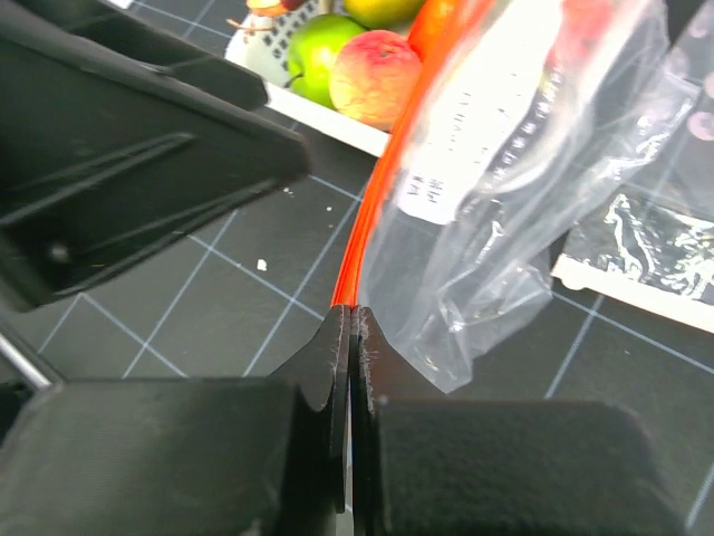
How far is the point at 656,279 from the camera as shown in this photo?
31.1 centimetres

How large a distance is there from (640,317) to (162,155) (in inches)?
12.95

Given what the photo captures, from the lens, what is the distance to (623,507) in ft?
0.096

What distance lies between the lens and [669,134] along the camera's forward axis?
0.339 meters

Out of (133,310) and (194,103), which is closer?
(194,103)

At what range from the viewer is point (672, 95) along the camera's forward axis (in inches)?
13.64

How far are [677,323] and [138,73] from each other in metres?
0.354

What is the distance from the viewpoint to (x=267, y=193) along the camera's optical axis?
0.431ft

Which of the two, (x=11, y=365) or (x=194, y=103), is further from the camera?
(x=11, y=365)

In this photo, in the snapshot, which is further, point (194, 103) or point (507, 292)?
point (507, 292)

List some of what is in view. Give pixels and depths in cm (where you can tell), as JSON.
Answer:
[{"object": "black gridded table mat", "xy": [223, 290], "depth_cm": 40.2}, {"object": "thin orange-red press-seal zipper", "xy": [374, 212]}]

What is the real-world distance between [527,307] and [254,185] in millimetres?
264

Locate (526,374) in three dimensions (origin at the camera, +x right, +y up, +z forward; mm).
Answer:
(123, -78, 319)

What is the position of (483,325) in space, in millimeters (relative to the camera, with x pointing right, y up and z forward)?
(95, -44, 332)

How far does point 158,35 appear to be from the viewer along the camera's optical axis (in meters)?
0.168

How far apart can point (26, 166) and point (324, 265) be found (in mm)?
286

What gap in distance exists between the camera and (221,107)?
11.3 centimetres

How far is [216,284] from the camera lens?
40.5 centimetres
